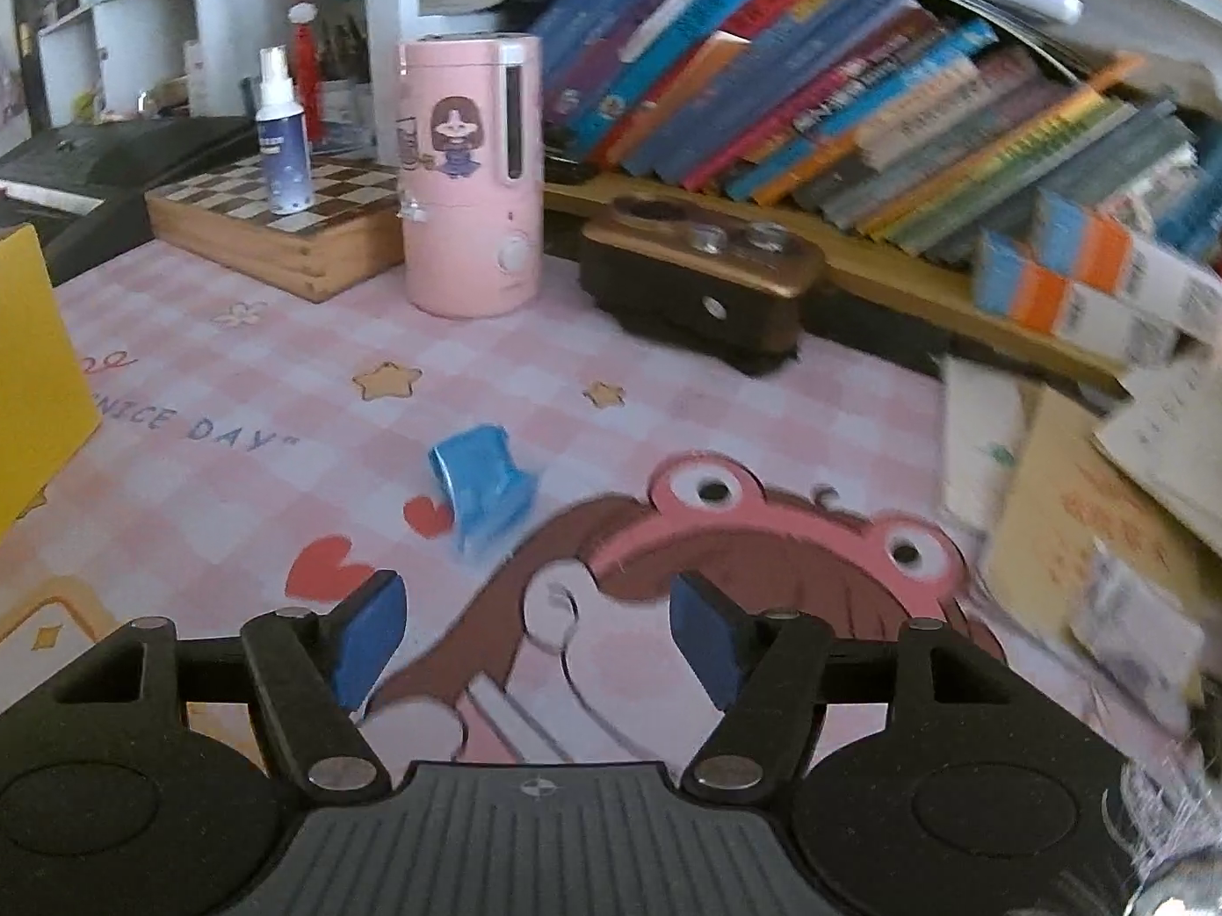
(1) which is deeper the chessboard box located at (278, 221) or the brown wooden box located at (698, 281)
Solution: Of the chessboard box located at (278, 221) and the brown wooden box located at (698, 281), the more remote from the camera is the chessboard box.
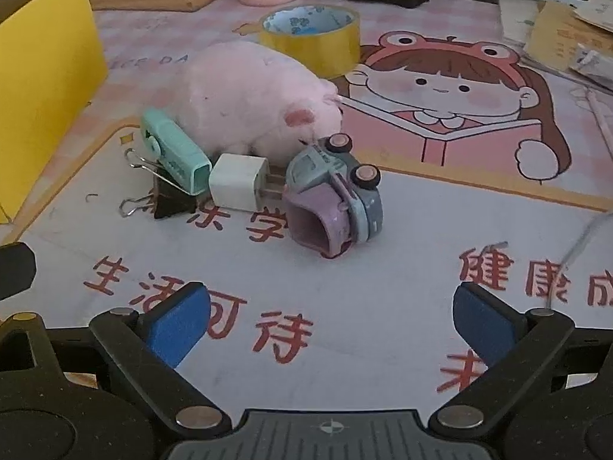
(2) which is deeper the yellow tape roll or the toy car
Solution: Of the yellow tape roll and the toy car, the more remote from the camera is the yellow tape roll.
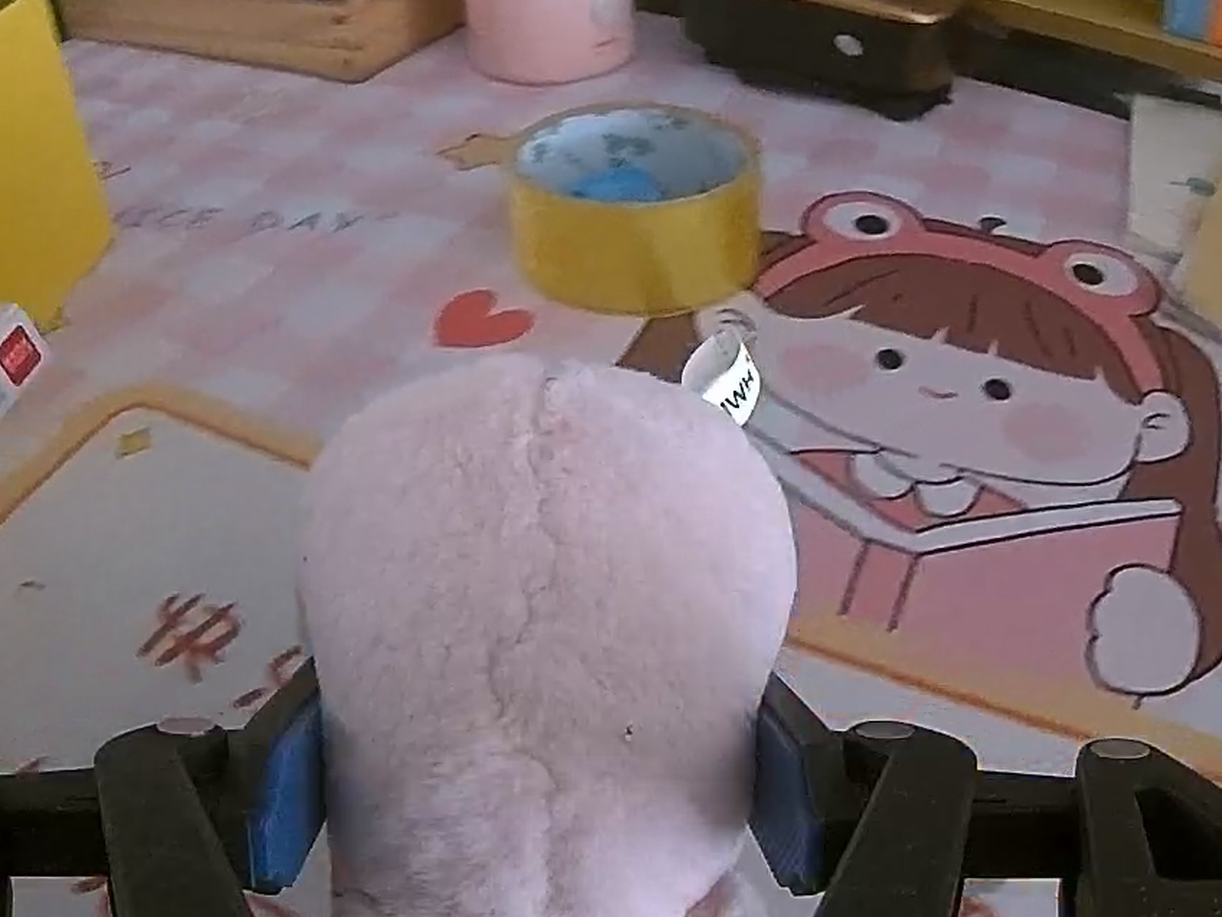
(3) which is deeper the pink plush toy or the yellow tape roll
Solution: Of the pink plush toy and the yellow tape roll, the more remote from the camera is the yellow tape roll.
